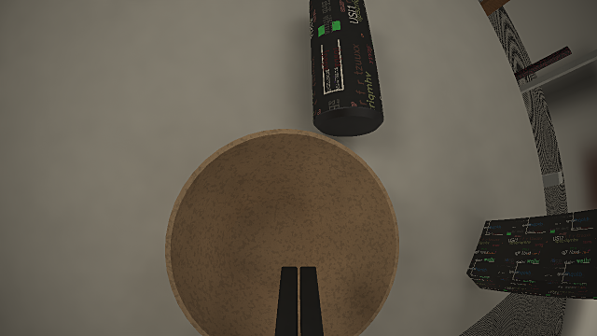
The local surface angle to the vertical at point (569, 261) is 0 degrees.
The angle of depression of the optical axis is 69 degrees.
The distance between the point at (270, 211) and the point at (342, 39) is 136 mm.
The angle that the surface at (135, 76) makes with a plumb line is 90 degrees.
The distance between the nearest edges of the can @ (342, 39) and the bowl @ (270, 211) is 32 mm.
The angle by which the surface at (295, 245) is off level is 0 degrees.
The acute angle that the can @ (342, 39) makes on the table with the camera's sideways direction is 90 degrees.
